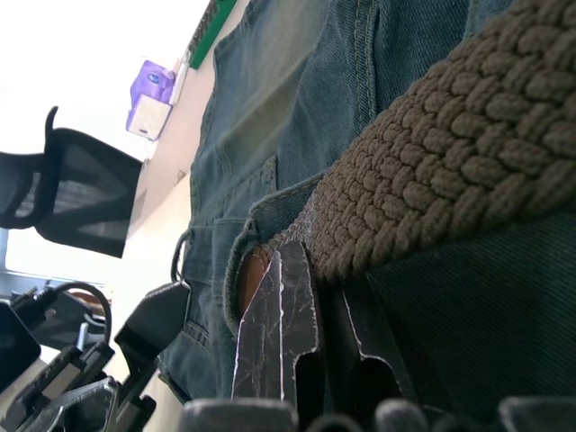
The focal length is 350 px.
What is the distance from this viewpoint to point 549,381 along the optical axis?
0.083m

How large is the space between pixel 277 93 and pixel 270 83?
0.094 ft

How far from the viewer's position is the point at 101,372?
18.8 cm

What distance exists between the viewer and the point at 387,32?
14.7 centimetres

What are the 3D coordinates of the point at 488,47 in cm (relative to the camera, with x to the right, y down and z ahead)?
(3.5, -2.9, 6.2)

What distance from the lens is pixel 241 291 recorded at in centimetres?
15.7

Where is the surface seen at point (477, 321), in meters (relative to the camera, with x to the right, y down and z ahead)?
(0.050, 0.029, 0.094)

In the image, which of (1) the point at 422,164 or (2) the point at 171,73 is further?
(2) the point at 171,73

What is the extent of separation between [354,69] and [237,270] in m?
0.107

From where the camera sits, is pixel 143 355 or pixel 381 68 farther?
pixel 143 355

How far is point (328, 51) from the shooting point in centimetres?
18.5

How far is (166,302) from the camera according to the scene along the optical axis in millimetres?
210

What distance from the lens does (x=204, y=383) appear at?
212 mm

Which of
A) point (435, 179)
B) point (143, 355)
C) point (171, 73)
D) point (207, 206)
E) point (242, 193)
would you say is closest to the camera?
point (435, 179)

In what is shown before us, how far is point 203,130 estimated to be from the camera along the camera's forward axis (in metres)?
0.401

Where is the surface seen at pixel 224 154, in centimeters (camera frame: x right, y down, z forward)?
(-5.9, -5.4, 32.3)

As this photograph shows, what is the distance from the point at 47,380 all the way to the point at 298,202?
0.148 m

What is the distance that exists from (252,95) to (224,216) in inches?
4.31

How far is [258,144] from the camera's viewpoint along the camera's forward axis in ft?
0.854

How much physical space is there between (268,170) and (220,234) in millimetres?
60

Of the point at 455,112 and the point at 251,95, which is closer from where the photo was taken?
the point at 455,112

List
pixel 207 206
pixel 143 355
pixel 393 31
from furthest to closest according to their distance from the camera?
1. pixel 207 206
2. pixel 143 355
3. pixel 393 31

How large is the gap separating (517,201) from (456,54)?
1.20 inches
